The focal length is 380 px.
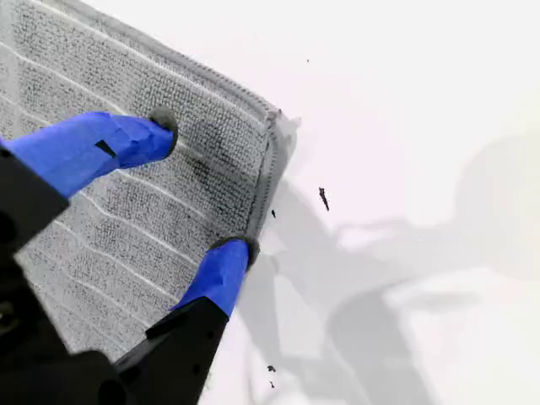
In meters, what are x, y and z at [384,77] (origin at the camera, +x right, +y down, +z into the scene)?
(0.035, -0.040, 0.121)

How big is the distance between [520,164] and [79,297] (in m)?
0.21

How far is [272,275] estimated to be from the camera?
0.16 m

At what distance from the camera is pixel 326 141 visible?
135 millimetres

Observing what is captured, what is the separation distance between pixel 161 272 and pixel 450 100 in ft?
0.47

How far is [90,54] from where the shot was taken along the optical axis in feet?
0.53

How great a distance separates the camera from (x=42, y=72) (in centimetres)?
17.3

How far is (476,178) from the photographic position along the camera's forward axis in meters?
0.12

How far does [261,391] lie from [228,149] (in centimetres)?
11.7

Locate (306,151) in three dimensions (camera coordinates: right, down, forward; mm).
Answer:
(12, -19, 140)

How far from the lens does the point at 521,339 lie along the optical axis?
0.13 meters

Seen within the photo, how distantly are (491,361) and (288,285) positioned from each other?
0.08 m

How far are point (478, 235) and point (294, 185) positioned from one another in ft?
0.21

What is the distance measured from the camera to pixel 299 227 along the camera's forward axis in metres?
0.15

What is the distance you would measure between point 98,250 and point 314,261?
0.11 metres

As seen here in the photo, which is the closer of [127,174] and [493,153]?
[493,153]

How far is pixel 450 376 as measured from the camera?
0.481ft

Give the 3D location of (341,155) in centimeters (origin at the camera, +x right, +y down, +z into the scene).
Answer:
(2.4, -1.6, 13.5)

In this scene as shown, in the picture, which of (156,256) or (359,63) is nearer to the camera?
(359,63)

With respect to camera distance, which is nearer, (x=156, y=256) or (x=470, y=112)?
(x=470, y=112)

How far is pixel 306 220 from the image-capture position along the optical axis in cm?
14.9
